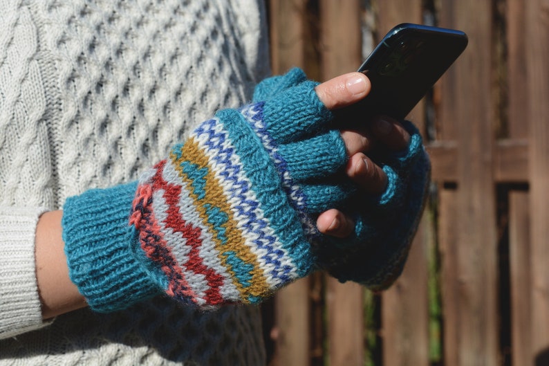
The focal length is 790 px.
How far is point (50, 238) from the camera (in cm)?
53.5
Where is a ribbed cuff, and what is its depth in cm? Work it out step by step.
Location: (105, 250)
Edges: (91, 190), (119, 309)
Apparent size = sqrt((119 - 91)^2 + (309 - 190)^2) = 122 px
Actual size ≈ 8.2 cm
Depth = focal length * actual size / apparent size = 790 * 8.2 / 122 = 53.1 cm
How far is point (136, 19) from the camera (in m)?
0.622
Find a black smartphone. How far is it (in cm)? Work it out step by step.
Location: (408, 67)
Edges: (361, 110), (455, 30)
Apparent size = sqrt((455 - 361)^2 + (110 - 30)^2) = 123 px
Actual size ≈ 8.6 cm
Depth = focal length * actual size / apparent size = 790 * 8.6 / 123 = 55.2 cm
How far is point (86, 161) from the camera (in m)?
0.575
